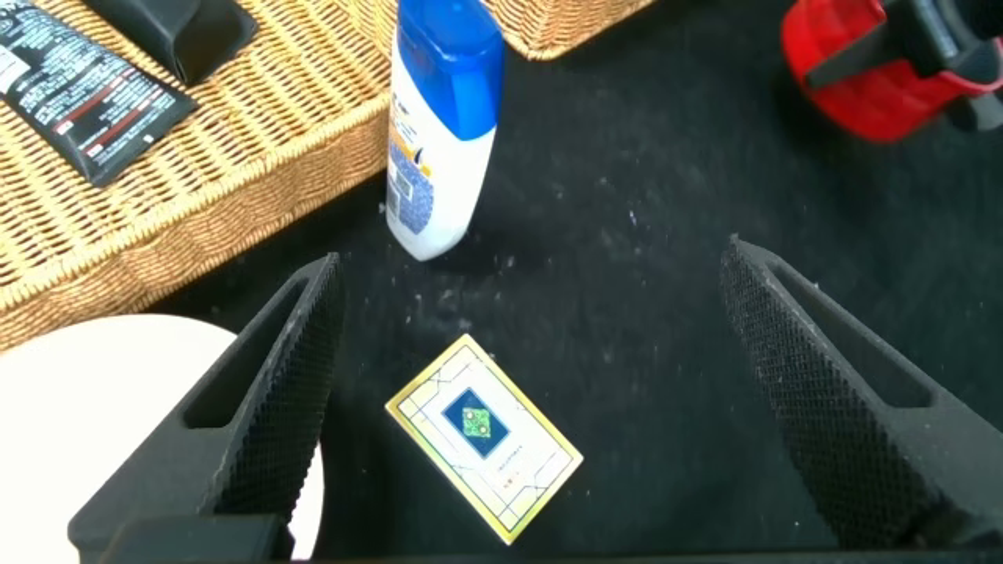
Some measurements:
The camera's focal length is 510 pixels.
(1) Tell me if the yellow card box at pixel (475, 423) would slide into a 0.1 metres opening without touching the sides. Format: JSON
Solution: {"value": true}
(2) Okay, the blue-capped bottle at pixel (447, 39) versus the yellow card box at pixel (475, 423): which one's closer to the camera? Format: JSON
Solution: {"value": "blue-capped bottle"}
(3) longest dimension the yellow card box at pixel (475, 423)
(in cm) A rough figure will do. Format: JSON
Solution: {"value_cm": 10}
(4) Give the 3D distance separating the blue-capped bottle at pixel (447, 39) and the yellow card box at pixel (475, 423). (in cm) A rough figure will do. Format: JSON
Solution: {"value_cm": 19}
